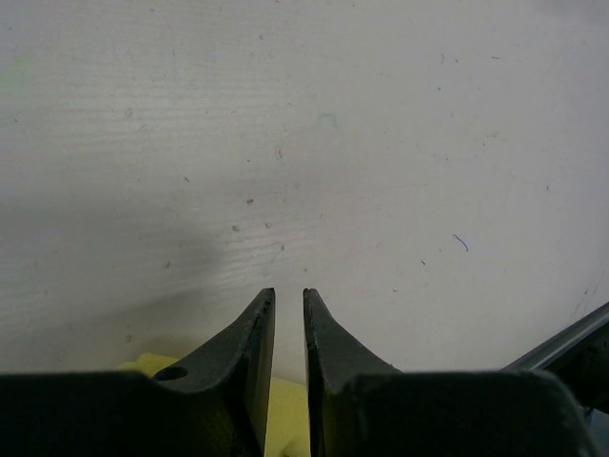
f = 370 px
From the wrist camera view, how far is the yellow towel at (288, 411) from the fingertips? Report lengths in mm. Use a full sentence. The distance from the fingertips to the yellow towel at (288, 411) is 99mm.
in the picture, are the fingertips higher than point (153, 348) Yes.
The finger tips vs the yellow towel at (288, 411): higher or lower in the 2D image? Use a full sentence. In the 2D image, the finger tips appear higher than the yellow towel at (288, 411).
